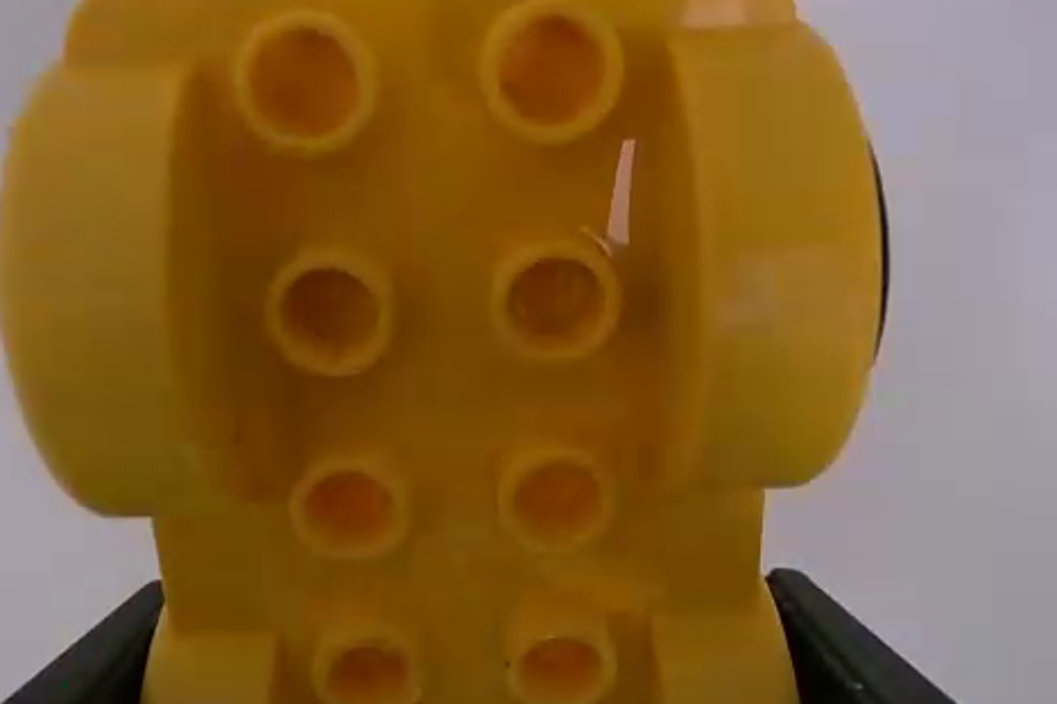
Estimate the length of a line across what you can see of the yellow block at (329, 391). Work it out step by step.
True span ~ 5.7 cm
Edge pixels: (16, 391), (863, 391)
Apparent span = 863 - 16 = 847 px
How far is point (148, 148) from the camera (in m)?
0.058
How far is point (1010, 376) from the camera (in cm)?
16.6
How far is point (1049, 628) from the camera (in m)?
0.189
